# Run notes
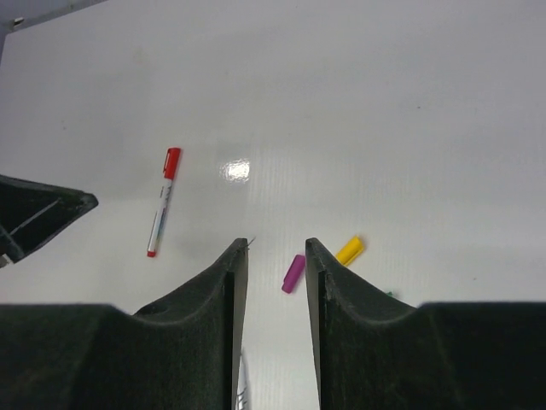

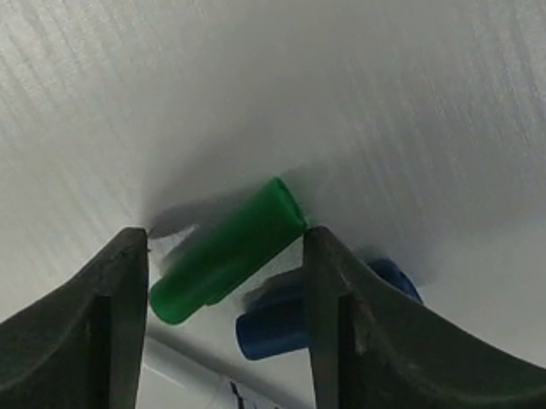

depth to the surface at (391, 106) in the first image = 330 mm.
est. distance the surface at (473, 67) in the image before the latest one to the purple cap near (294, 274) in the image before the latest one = 258 mm.
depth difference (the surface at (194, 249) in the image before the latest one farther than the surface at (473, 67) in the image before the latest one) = 93 mm.
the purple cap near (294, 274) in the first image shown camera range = 336 mm.
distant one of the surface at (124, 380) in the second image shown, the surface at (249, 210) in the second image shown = The surface at (249, 210) in the second image shown.
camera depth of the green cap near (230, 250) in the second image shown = 147 mm.
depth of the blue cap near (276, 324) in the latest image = 151 mm.
